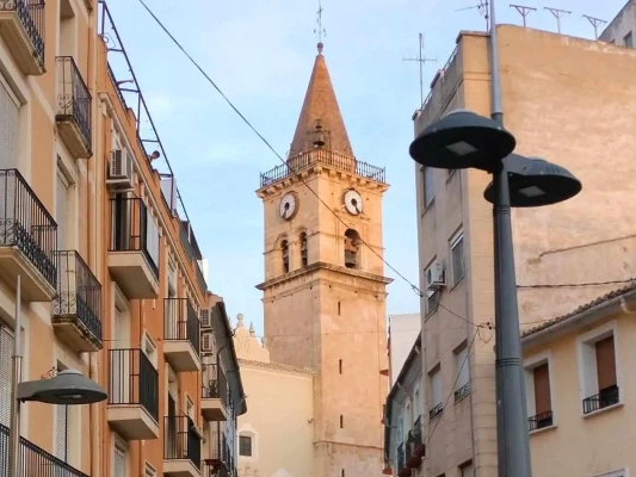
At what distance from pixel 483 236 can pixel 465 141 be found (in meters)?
18.0

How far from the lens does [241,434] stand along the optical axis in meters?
75.4

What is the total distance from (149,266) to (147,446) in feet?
13.6

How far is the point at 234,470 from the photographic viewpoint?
48.4m

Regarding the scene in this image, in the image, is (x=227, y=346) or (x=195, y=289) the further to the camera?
(x=227, y=346)

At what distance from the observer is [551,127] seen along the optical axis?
96.2 ft

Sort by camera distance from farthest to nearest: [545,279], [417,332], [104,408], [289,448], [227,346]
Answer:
[289,448] > [417,332] > [227,346] > [545,279] > [104,408]

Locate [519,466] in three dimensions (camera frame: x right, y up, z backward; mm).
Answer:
(1382, -1566, -9902)

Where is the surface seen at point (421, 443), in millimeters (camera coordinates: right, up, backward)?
(2397, -4727, -33332)

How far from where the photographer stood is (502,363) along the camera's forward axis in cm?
1021

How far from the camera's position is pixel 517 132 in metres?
28.7

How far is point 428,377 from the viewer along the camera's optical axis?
1273 inches

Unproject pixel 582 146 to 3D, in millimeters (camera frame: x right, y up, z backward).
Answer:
(5397, 1885, -29465)

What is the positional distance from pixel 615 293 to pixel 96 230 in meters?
8.30

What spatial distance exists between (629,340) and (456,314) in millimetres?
6702

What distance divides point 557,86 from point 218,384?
13407 millimetres

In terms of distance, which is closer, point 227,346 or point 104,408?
point 104,408

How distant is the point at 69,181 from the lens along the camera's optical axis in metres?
18.8

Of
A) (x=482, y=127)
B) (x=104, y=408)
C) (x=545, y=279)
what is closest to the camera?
(x=482, y=127)

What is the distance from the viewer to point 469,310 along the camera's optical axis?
28075 millimetres

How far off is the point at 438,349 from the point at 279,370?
47812 mm

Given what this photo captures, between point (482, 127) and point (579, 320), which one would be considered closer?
point (482, 127)

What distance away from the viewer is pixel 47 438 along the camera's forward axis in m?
16.7
